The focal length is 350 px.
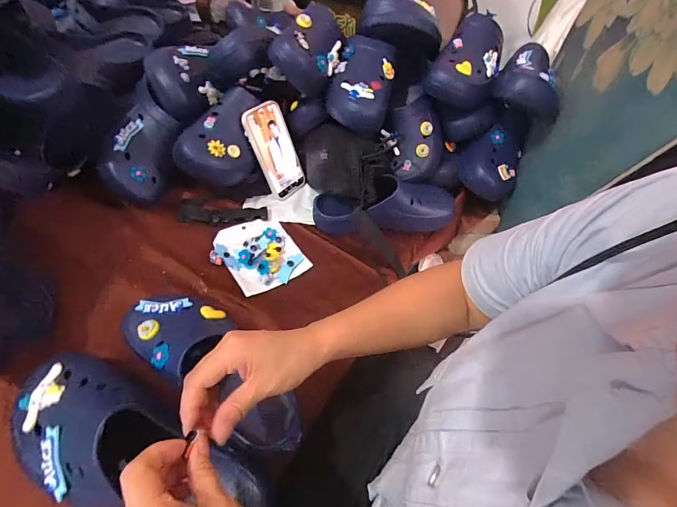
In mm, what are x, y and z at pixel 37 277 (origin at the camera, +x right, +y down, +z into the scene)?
(-404, 33, 467)

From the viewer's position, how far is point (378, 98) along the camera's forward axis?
1.998 ft

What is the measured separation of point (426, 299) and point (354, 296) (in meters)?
0.16

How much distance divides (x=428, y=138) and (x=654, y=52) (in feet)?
1.08

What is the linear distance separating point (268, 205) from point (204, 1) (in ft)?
4.83

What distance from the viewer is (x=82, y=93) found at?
0.53 metres

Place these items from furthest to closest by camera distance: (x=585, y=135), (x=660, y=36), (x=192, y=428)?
1. (x=585, y=135)
2. (x=660, y=36)
3. (x=192, y=428)

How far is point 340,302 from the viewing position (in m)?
0.53

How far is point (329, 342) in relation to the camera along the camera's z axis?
34.7 centimetres

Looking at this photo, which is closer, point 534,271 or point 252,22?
point 534,271

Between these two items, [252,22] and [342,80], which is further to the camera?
[252,22]

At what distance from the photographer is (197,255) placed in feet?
1.90

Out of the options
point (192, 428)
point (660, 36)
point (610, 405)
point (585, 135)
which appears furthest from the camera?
point (585, 135)

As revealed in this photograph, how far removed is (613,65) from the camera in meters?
0.51

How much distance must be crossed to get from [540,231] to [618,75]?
0.38 m

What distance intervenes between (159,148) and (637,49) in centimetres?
72.9

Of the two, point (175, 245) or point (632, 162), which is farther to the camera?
point (175, 245)

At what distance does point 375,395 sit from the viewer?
0.49m

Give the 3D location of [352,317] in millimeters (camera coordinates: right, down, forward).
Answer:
(15, 68, 373)

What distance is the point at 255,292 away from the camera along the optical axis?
21.09 inches

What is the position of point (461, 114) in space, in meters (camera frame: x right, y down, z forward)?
(0.231, -0.261, 0.655)

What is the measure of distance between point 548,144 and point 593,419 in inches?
24.50

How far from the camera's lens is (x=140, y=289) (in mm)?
527
